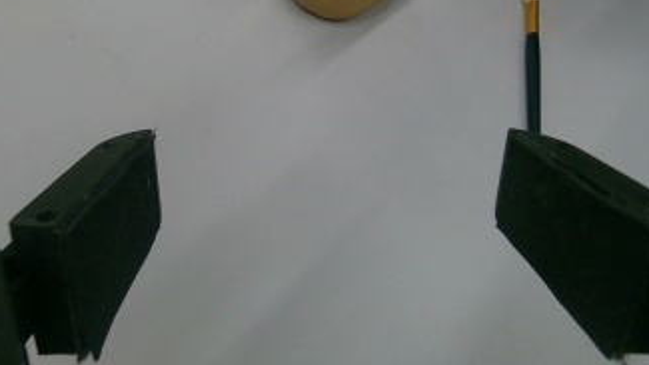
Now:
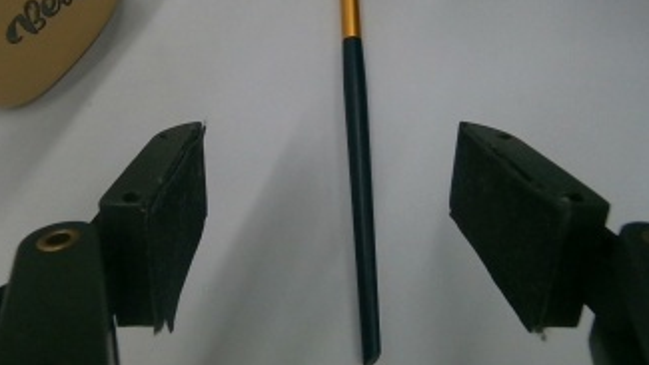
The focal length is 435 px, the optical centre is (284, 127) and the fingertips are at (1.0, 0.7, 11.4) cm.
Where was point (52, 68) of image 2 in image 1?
[365, 5]
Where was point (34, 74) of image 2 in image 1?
[359, 3]
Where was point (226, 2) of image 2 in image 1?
[455, 4]
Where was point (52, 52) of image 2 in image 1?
out of view
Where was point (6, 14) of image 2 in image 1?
out of view
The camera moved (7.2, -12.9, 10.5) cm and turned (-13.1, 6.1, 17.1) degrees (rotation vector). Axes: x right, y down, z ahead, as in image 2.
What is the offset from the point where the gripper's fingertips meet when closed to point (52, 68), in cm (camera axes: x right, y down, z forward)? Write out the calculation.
Same point in image 1: (365, 5)
Lens distortion: small
Without the rotation = (365, 5) rotated by (13.1, -6.1, -17.1) degrees = (266, -122)
Disparity in x = 266 - 52 = 214 px
Pixels from centre = 266 - 284 = -18 px
Depth = (focal length · move right - pixels from centre · move ahead) / disparity = (435 · 7.2 - (-18) · 10.5) / 214 = (3132 - (-189)) / 214 = 3321 / 214 = 15.5 cm
Right of the camera = (x - centre x) · depth / focal length = (52 - 284) · 15.5 / 435 = -8.3 cm
Down from the camera = (y - centre y) · depth / focal length = (68 - 127) · 15.5 / 435 = -2.1 cm
Offset = (right, down, depth) - fingertips = (-8.3, -2.1, 15.5) - (1.0, 0.7, 11.4) = (-9.3, -2.8, 4.1) cm
Between the fingers? no
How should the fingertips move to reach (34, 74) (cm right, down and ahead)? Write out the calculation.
Same point in image 1: (359, 3)
Lens distortion: small
Without the rotation = (359, 3) rotated by (13.1, -6.1, -17.1) degrees = (259, -123)
Disparity in x = 259 - 34 = 225 px
Pixels from centre = 259 - 284 = -25 px
Depth = (focal length · move right - pixels from centre · move ahead) / disparity = (435 · 7.2 - (-25) · 10.5) / 225 = (3132 - (-262.5)) / 225 = 3394.5 / 225 = 15.1 cm
Right of the camera = (x - centre x) · depth / focal length = (34 - 284) · 15.1 / 435 = -8.7 cm
Down from the camera = (y - centre y) · depth / focal length = (74 - 127) · 15.1 / 435 = -1.8 cm
Offset = (right, down, depth) - fingertips = (-8.7, -1.8, 15.1) - (1.0, 0.7, 11.4) = (-9.7, -2.5, 3.7) cm
Between the fingers? no
